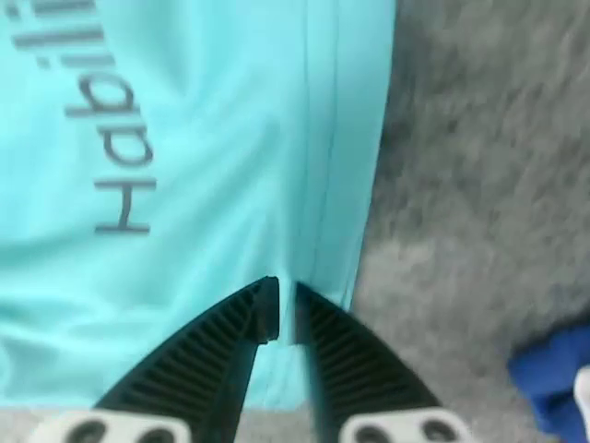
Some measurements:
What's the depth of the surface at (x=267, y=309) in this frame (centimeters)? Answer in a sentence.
The z-distance from the camera to the surface at (x=267, y=309) is 11.9 centimeters.

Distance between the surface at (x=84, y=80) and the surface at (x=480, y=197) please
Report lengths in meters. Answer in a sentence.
A string stretched from the surface at (x=84, y=80) to the surface at (x=480, y=197) would measure 0.111 meters.

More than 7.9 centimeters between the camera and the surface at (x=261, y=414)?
yes

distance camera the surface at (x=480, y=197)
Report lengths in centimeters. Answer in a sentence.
The z-distance from the camera to the surface at (x=480, y=197) is 12.0 centimeters.

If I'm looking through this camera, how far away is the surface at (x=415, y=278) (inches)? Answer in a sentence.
The depth of the surface at (x=415, y=278) is 5.4 inches.

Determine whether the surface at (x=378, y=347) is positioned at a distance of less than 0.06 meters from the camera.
no

